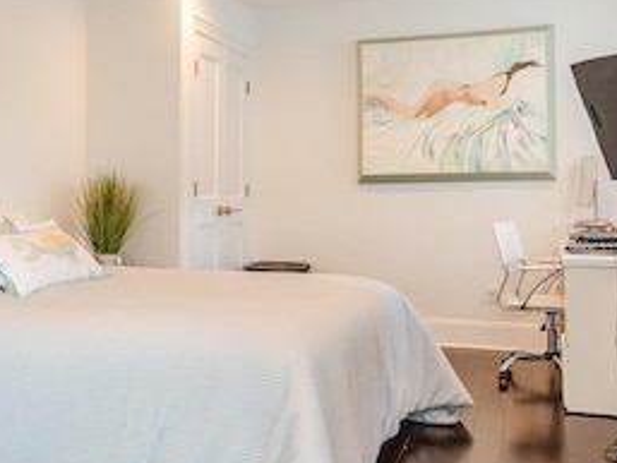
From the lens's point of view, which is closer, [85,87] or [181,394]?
[181,394]

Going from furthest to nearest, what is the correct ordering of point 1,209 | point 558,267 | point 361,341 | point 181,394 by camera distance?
point 558,267 > point 1,209 > point 361,341 > point 181,394

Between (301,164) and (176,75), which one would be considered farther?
(301,164)

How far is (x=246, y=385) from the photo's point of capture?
2.13 meters

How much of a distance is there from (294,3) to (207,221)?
1804 millimetres

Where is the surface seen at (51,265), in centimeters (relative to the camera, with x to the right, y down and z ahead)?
(-108, 14, 308)

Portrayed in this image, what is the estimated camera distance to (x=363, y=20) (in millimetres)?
5345

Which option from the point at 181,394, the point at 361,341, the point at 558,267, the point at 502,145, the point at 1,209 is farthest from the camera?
the point at 502,145

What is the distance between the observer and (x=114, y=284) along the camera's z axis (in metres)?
3.14

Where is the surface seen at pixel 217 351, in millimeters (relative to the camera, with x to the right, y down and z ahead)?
(-271, 348, 2184)

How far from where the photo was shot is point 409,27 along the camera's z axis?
5253mm

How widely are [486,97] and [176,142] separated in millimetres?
2167

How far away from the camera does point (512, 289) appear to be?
5.08 metres

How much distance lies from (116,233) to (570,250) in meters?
2.52

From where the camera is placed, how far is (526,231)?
5.09 meters

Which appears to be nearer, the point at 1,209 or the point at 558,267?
the point at 1,209

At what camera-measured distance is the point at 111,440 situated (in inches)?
88.6

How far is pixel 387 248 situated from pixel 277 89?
1.46 meters

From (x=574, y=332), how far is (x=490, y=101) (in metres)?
1.97

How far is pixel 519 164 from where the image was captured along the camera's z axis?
5068 millimetres

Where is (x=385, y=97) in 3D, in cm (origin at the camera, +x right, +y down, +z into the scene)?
(55, -98, 529)

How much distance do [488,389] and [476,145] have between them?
1771 mm

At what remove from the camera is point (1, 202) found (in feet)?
12.8
